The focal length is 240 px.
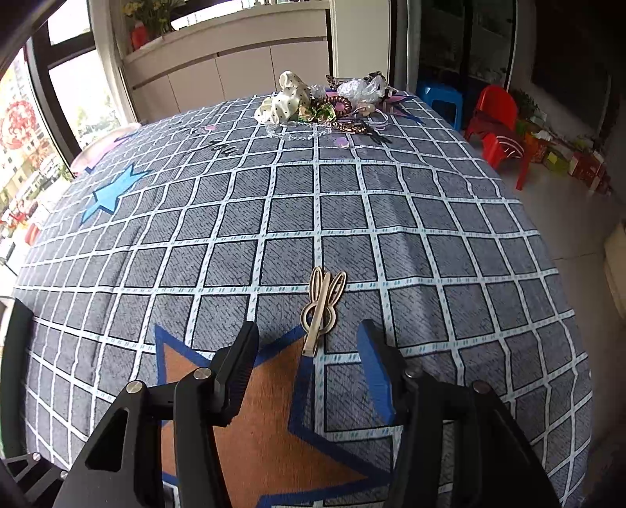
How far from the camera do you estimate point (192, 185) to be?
218 mm

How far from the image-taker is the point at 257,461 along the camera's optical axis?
0.294 ft

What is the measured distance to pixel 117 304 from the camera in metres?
0.145

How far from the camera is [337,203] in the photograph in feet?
0.603

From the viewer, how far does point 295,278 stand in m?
0.148

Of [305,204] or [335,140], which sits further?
[335,140]

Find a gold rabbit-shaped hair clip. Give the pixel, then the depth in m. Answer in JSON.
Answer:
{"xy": [321, 309], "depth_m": 0.135}

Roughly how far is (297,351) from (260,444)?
5.5 cm

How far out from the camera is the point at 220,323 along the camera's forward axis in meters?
0.134

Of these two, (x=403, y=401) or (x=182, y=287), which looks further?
(x=182, y=287)

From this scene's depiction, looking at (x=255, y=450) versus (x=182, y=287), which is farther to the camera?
(x=182, y=287)

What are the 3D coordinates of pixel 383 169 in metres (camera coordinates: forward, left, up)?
(0.208, -0.073, 0.093)

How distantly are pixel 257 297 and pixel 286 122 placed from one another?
0.249 metres

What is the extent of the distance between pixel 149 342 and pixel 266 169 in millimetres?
182

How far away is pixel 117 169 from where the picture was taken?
28.9 cm

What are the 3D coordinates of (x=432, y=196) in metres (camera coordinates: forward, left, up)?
(0.187, -0.112, 0.063)

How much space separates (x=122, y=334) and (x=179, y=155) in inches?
9.58

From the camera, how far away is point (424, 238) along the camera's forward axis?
160 mm

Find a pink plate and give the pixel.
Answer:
(102, 149)
